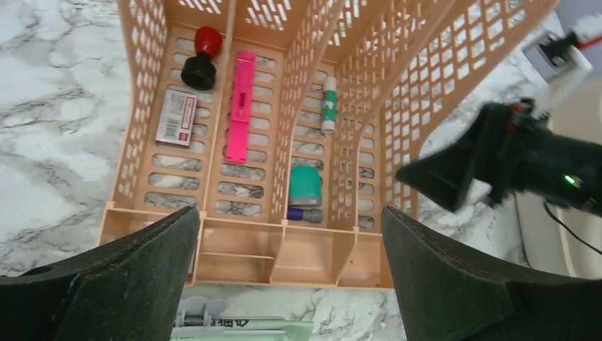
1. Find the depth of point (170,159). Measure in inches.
14.9
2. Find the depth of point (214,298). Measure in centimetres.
35.9
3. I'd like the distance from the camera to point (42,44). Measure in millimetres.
366
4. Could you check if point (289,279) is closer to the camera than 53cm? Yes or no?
yes
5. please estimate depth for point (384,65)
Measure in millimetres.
353
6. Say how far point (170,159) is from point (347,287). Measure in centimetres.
27.8
